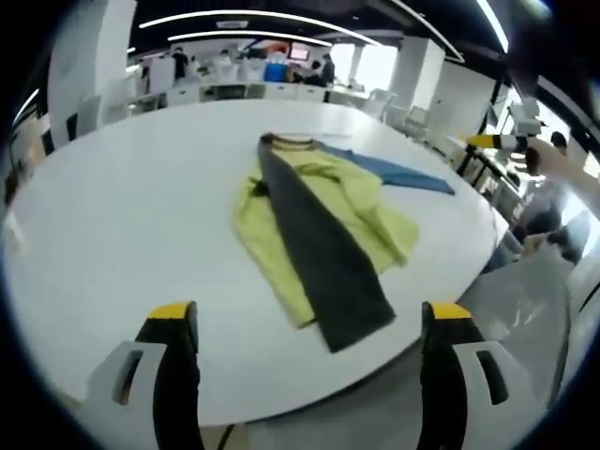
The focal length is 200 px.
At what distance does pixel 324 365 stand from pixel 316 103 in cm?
122.2

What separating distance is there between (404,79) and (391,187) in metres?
4.44

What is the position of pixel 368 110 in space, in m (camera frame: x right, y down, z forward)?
(0.773, -1.392, 2.173)

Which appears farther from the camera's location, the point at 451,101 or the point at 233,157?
the point at 451,101

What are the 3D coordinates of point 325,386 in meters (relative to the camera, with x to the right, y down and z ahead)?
(0.016, 0.152, 0.133)

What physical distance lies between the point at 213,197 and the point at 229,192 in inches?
1.13

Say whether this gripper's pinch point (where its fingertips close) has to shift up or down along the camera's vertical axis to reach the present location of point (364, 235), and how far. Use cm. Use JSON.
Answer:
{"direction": "up", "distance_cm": 2.7}

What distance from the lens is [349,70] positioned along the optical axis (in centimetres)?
590.6

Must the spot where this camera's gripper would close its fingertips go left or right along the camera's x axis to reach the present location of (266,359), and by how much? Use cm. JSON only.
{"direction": "left", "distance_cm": 3.5}

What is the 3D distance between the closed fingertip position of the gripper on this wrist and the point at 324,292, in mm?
88

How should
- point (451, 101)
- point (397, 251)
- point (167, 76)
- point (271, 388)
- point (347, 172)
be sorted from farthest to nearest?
point (451, 101), point (167, 76), point (347, 172), point (397, 251), point (271, 388)

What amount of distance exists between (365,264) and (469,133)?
5.14 metres

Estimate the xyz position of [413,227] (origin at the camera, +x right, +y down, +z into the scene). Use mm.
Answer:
(188, 13, 319)

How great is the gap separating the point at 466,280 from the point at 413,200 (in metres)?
0.22

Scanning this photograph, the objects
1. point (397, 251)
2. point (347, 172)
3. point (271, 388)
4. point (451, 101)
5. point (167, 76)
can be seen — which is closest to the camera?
point (271, 388)

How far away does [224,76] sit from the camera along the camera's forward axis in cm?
167.0

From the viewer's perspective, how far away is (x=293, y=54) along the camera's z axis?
3.75 metres

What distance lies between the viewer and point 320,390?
13.0 cm

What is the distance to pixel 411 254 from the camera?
0.907 ft

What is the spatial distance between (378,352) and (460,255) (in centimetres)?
26.4

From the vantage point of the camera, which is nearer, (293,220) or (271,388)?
(271,388)

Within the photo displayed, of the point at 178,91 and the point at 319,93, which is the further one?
the point at 319,93

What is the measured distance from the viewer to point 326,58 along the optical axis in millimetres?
3640

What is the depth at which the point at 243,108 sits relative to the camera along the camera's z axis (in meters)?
0.75

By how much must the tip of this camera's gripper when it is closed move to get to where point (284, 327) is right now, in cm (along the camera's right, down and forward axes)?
(-2.0, 5.5, 4.9)

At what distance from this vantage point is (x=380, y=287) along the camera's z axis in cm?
22.1

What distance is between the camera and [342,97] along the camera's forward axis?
315.6 centimetres
